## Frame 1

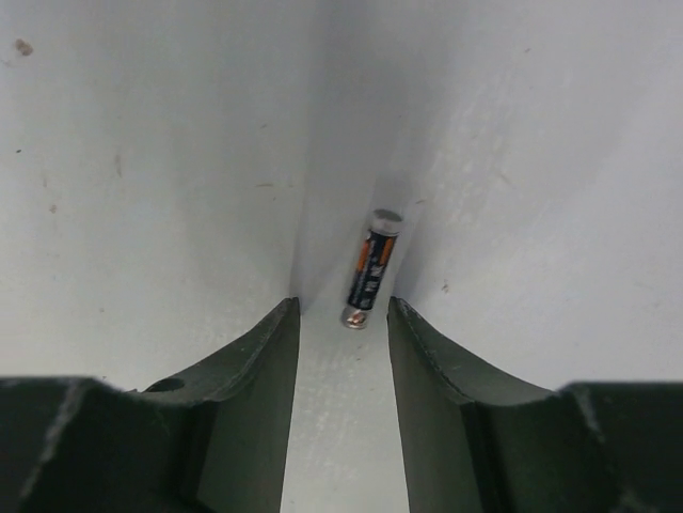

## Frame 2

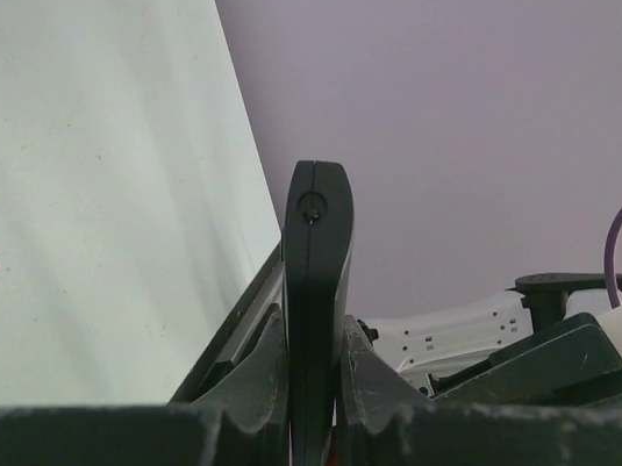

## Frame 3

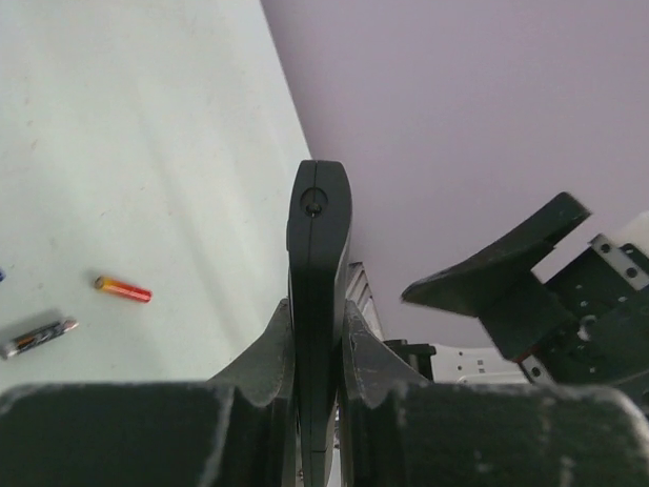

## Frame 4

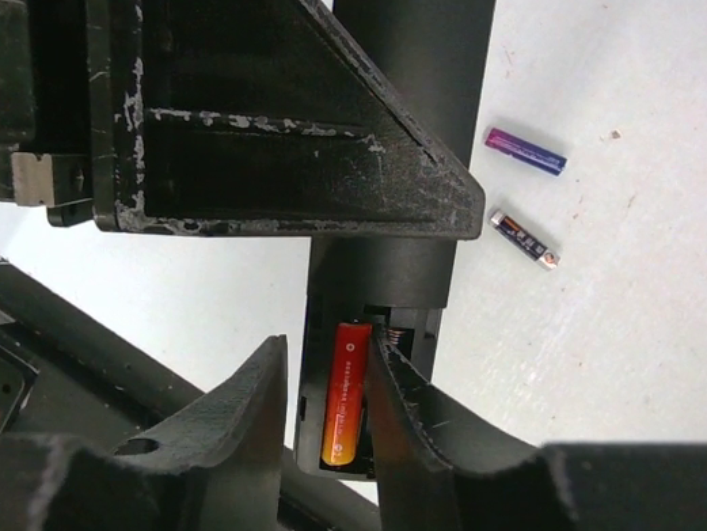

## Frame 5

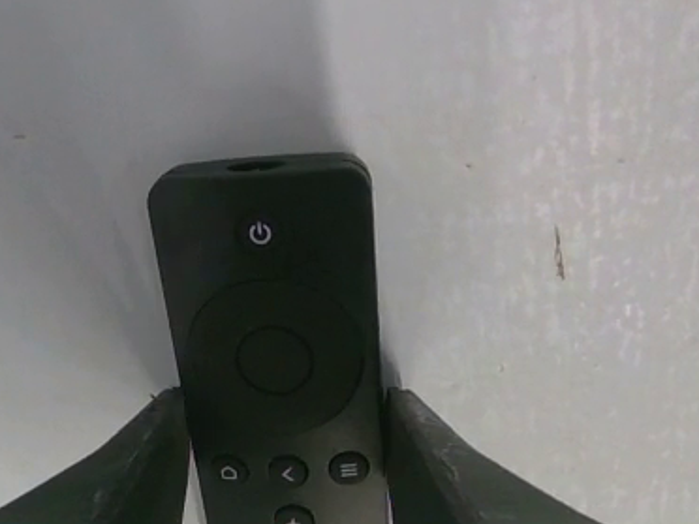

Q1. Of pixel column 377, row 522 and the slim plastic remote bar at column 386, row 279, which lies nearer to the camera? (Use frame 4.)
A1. slim plastic remote bar at column 386, row 279

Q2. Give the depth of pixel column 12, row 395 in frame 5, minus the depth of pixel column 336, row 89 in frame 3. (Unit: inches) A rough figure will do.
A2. -23

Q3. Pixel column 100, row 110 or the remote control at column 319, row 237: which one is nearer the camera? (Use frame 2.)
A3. remote control at column 319, row 237

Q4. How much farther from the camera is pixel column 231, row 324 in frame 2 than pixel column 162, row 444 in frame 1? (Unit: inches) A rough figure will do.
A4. 19

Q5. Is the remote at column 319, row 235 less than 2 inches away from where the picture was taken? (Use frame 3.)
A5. no

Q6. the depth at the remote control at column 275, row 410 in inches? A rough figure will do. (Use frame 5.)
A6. 5

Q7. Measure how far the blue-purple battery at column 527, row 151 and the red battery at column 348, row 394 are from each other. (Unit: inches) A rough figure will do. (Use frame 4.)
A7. 8

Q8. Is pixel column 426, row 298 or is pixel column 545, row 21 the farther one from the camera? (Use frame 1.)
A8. pixel column 426, row 298

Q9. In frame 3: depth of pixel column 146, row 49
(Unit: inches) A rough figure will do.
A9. 15

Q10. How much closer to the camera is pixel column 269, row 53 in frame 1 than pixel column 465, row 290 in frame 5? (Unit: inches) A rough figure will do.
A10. 1

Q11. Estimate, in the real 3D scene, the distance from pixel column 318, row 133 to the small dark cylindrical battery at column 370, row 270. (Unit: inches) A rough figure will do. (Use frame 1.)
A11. 2

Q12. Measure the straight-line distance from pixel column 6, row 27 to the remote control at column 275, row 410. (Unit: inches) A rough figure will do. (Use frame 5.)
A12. 3

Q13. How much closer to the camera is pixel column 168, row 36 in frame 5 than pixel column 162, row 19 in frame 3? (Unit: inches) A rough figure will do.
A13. 11

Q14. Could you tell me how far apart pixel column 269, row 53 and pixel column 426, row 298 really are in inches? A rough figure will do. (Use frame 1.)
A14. 4

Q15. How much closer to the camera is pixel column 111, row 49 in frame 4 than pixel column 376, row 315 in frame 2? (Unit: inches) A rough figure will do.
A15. 30

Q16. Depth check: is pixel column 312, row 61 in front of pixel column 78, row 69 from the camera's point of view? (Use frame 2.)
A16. no

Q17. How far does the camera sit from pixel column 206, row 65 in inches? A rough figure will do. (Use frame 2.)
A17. 23

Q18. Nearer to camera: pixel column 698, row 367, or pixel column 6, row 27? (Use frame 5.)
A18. pixel column 6, row 27

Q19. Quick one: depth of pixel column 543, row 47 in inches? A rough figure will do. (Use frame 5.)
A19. 5

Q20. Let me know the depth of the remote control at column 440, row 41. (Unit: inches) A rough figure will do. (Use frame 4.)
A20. 5

